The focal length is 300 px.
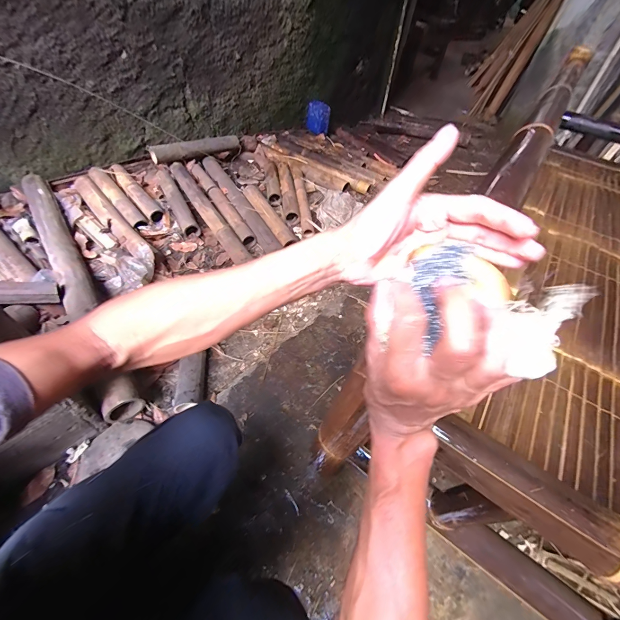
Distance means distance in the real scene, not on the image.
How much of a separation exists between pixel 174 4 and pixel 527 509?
6.169ft

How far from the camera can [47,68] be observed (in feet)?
3.727

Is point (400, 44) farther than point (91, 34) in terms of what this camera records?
Yes

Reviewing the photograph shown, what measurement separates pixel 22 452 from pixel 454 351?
831mm

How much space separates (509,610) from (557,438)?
0.423 m

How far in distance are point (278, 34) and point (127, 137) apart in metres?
0.926

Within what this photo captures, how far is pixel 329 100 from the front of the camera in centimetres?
206.2

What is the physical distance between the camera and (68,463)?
692 mm

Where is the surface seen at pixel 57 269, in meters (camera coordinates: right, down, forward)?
(-0.808, -0.131, 0.961)

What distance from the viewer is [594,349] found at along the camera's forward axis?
2.085 feet

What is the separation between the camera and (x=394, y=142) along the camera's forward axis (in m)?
2.205

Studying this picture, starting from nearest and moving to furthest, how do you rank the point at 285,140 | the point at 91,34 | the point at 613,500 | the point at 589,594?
the point at 613,500 < the point at 589,594 < the point at 91,34 < the point at 285,140

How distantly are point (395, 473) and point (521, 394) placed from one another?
433mm

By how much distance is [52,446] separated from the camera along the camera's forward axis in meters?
0.650

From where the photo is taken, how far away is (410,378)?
0.193m

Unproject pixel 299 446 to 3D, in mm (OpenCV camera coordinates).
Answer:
(-27, 347, 762)

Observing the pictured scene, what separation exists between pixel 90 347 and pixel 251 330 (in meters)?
0.764

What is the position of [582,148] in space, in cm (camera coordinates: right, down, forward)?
(122.4, -72.5, 134.4)

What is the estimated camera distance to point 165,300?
0.279m

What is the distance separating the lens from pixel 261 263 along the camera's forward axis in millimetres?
277

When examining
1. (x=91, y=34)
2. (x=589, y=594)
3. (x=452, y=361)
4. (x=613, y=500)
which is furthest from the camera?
(x=91, y=34)

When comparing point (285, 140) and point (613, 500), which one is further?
point (285, 140)

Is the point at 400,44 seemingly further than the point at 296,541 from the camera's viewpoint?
Yes
